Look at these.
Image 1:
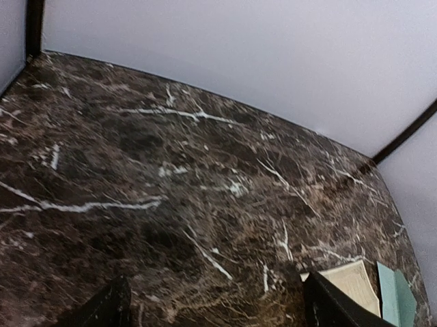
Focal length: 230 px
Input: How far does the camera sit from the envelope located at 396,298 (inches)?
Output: Looks like 14.3 inches.
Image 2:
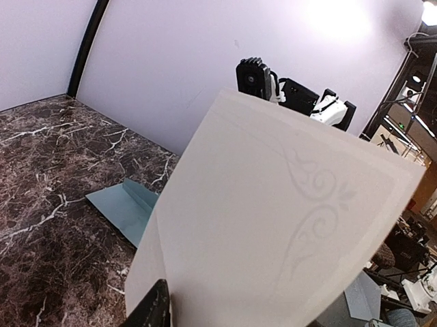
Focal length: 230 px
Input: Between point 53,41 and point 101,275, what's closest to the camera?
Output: Pretty sure it's point 101,275.
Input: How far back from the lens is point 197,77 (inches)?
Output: Estimated at 27.7 inches.
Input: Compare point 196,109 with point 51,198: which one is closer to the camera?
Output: Point 51,198 is closest.
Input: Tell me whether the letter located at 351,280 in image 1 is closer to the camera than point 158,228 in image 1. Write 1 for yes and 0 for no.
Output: 0
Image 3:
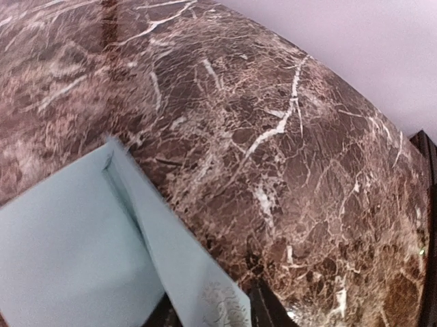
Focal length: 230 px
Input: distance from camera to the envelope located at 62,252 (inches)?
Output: Looks like 3.9 inches.
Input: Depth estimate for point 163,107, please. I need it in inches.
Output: Approximately 6.4 inches.
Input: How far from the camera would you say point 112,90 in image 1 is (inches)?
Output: I'd estimate 14.7 inches.
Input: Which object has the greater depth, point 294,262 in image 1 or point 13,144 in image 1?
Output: It would be point 294,262 in image 1.
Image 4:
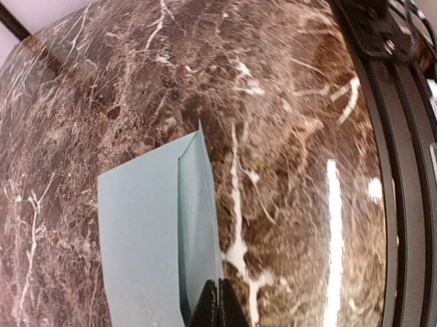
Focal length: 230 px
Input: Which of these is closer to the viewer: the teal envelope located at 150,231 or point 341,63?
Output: The teal envelope located at 150,231, it seems.
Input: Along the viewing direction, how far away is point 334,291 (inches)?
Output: Roughly 5.2 inches from the viewpoint.
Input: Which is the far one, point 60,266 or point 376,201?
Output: Point 60,266 lies farther out.
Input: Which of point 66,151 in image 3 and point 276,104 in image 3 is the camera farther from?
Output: Point 276,104 in image 3 is the more distant one.
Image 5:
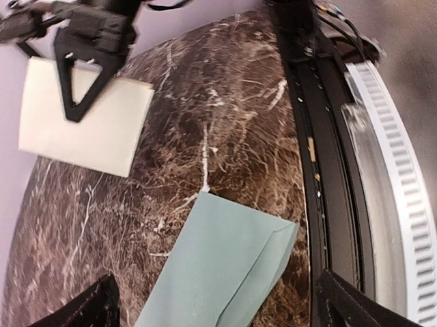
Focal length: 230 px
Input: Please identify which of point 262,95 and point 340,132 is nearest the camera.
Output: Closer: point 340,132
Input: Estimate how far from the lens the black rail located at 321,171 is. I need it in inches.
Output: I'd say 8.7 inches.
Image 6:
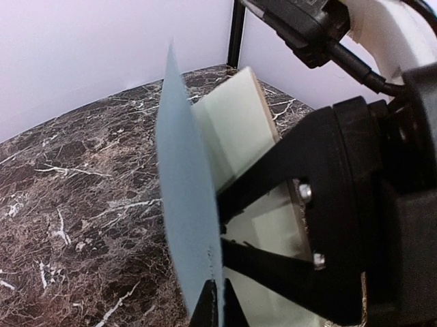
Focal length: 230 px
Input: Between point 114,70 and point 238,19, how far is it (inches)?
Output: approx 17.9 inches
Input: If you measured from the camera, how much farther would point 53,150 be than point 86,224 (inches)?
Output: That's about 4.2 inches.
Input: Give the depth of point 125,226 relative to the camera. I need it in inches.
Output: Roughly 11.9 inches from the viewpoint.
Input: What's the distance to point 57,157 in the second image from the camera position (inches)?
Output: Close to 17.9 inches.
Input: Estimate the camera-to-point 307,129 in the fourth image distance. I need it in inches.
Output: 6.8 inches, roughly.
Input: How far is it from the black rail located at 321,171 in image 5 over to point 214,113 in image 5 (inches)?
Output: Best guess: 6.6 inches.
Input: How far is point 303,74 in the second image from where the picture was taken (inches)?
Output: The depth is 25.2 inches.
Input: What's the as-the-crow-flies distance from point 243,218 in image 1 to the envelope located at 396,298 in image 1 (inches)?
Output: roughly 17.6 inches
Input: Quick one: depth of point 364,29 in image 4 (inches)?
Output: About 7.3 inches.
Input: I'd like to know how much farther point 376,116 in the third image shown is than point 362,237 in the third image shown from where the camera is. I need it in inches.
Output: Something like 3.6 inches.
